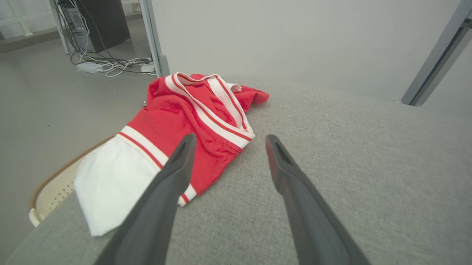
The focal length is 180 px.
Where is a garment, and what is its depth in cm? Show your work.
Location: (176, 125)
Opposite edges: (91, 234), (227, 82)
Size in the image = √((227 - 91)² + (234 - 82)²) = 204 px
Physical size ≈ 21.2 cm
Distance from the camera = focal length × physical size / size in the image = 180 × 21.2 / 204 = 18.7 cm
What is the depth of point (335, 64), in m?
0.585
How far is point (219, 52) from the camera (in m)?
0.738
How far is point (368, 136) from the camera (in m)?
0.230
